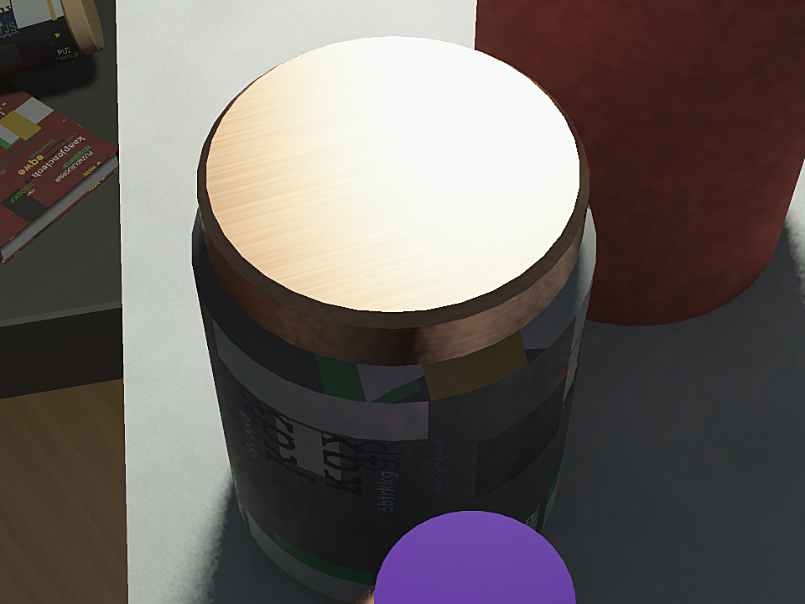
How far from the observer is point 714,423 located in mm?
354

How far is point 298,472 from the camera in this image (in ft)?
0.914

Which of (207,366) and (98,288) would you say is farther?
(98,288)

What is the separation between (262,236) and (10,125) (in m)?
0.857

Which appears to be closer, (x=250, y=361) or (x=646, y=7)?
(x=250, y=361)

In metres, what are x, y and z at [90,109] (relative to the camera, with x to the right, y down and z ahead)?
(-0.239, -0.147, 1.088)

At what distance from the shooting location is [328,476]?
27.5cm

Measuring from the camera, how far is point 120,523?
0.875 metres

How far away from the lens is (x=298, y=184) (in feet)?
0.836

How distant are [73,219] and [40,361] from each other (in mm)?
149

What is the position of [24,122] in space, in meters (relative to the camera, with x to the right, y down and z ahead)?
(-0.281, -0.134, 1.055)

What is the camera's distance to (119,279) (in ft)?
3.238

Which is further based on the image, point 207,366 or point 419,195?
point 207,366

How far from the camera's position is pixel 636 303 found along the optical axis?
36.4cm

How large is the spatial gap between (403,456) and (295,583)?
76mm

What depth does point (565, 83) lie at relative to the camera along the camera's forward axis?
0.314 metres

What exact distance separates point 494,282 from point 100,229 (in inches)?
31.85

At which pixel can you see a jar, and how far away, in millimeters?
(391, 297), 239 millimeters
